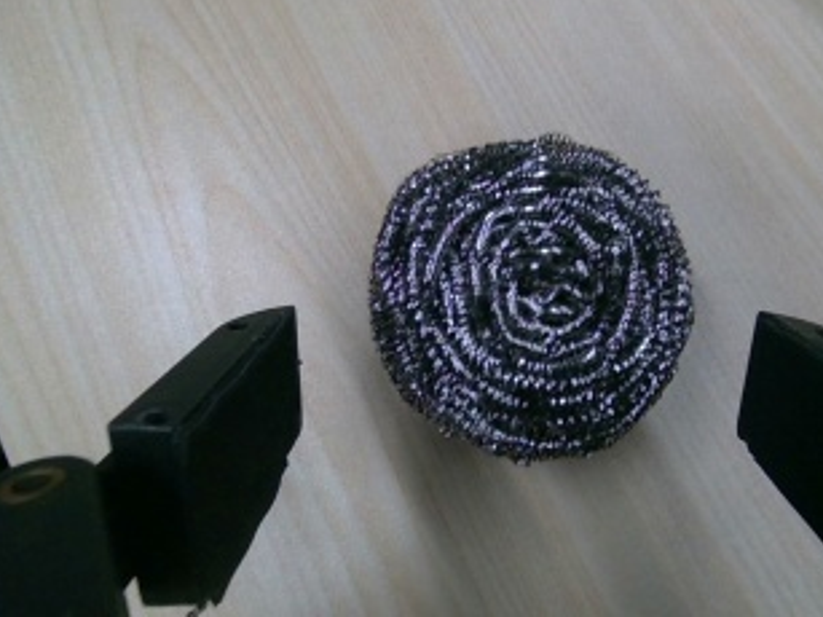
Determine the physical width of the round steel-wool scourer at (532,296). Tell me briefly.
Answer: The round steel-wool scourer at (532,296) is roughly 5.6 cm across.
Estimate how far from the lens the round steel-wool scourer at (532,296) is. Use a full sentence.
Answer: The camera's distance to the round steel-wool scourer at (532,296) comes out to 9.9 cm.
